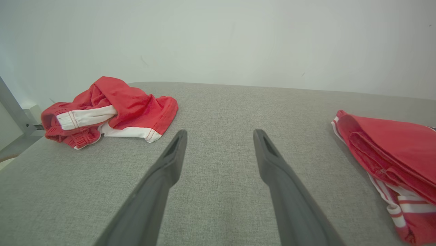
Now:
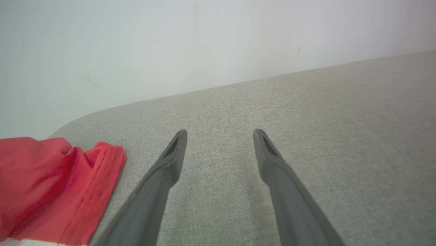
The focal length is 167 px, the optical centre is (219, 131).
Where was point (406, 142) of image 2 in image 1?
[331, 131]
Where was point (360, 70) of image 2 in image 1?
[333, 95]
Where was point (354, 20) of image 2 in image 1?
[350, 61]
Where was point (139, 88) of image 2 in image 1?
[176, 73]
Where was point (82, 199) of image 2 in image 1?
[160, 116]
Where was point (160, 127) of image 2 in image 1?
[197, 98]
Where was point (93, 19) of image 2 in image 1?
[160, 16]
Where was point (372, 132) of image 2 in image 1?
[316, 124]
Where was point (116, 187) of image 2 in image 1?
[173, 119]
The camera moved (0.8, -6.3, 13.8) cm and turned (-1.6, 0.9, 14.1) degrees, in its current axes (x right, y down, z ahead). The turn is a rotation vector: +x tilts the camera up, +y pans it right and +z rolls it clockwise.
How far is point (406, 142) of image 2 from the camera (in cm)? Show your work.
Match in image 1: (331, 131)
Lens distortion: too large to triangulate
Estimated depth ≈ 14.3 cm
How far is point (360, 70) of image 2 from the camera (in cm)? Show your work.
Match in image 1: (333, 95)
Lens distortion: small
With the camera's turn undone = (333, 95) rotated by (1.6, -0.9, -14.1) degrees = (317, 64)
Shift in x = 317 - 360 = -43 px
Pixels from centre = 317 - 219 = 98 px
Depth = (focal length * move right - pixels from centre * move ahead) / shift = (167 * 0.8 - 98 * 13.8) / (-43) = (133.6 - 1352.4) / (-43) = -1218.8 / (-43) = 28.3 cm
